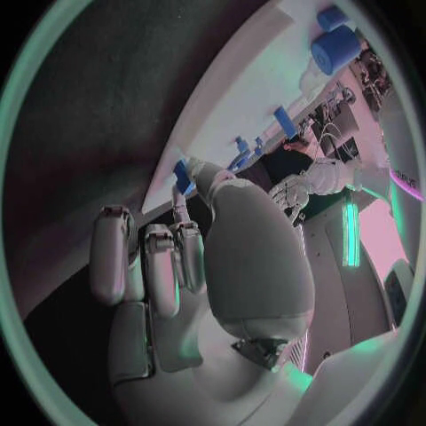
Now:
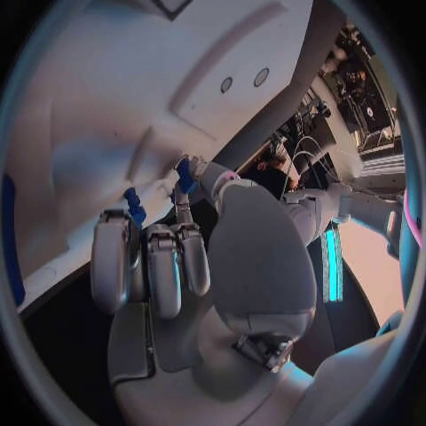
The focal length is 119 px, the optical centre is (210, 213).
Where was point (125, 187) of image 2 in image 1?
[259, 134]
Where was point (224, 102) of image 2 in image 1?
[297, 108]
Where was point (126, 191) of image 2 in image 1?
[257, 136]
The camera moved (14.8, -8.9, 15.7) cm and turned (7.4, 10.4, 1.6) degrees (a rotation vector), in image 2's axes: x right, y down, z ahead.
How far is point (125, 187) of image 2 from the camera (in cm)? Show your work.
Same point in image 1: (259, 134)
Lens distortion: too large to triangulate
Depth by eye: about 10.4 cm
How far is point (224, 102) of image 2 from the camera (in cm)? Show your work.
Same point in image 1: (297, 108)
Lens distortion: too large to triangulate
Depth by eye: about 9.6 cm
